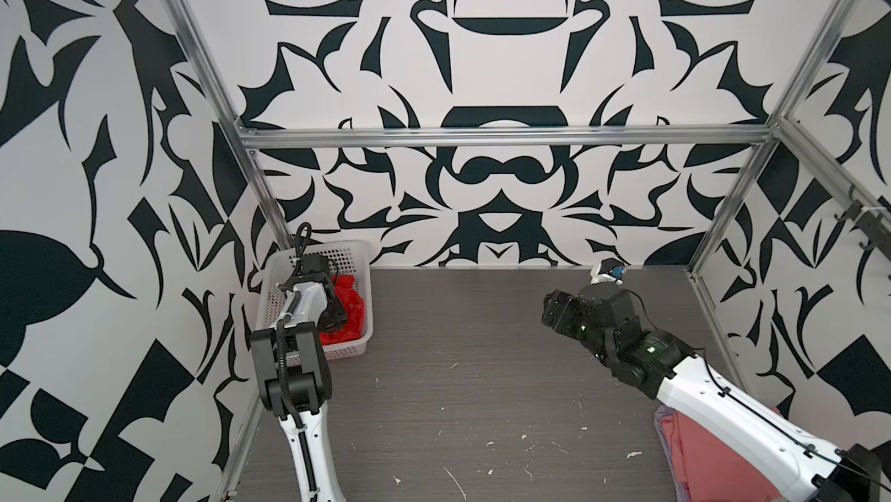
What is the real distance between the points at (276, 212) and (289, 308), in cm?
55.2
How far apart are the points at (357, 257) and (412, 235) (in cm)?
16.4
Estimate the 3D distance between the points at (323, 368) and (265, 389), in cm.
8.6
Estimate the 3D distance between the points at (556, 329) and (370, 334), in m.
0.465
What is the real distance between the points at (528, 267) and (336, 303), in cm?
57.2
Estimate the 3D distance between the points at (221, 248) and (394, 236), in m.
0.432
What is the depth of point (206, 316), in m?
0.877
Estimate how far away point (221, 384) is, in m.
0.915
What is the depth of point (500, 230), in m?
1.184
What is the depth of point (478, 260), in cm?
126.6
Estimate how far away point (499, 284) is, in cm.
124.3
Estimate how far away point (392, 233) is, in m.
1.178
